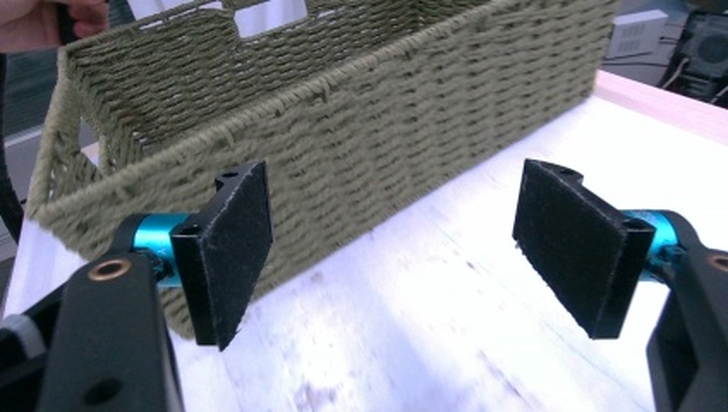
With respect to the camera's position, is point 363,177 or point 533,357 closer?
point 533,357

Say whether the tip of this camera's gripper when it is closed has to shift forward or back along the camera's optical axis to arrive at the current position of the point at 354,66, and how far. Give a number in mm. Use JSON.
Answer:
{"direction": "forward", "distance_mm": 85}

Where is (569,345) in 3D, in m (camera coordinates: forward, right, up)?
(0.191, 0.106, -0.072)

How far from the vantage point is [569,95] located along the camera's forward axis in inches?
12.37

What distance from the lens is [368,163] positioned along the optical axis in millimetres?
236

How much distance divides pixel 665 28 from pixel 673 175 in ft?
6.065

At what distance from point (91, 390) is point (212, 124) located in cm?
40.7

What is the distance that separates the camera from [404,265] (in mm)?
244

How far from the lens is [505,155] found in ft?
0.992

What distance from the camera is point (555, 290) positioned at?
9.7 centimetres

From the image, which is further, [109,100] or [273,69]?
[273,69]

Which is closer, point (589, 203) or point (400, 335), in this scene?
point (589, 203)

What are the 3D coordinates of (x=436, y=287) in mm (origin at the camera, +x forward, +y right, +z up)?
(229, 45, -50)

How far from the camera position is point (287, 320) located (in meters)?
0.231

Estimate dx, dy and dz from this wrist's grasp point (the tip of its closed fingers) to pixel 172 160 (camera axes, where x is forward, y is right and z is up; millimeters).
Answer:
(58, -96, 27)

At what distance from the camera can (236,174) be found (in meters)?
0.099

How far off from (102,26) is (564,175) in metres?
0.400

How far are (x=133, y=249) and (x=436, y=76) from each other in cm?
19.8

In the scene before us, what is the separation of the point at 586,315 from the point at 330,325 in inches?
6.41

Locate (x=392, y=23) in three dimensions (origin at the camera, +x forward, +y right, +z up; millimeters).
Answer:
(471, 36, 231)

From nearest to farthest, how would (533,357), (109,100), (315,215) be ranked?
(533,357)
(315,215)
(109,100)

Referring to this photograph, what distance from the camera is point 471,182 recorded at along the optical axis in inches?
11.30

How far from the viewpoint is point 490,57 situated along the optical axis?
0.805ft

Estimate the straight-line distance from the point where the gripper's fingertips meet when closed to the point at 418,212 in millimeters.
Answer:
165

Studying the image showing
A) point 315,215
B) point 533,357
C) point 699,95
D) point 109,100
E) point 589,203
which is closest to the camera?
point 589,203

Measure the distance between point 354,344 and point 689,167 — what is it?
26.1 centimetres

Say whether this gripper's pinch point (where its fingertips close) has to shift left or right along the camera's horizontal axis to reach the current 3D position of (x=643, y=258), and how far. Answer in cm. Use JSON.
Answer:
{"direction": "right", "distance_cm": 4.7}
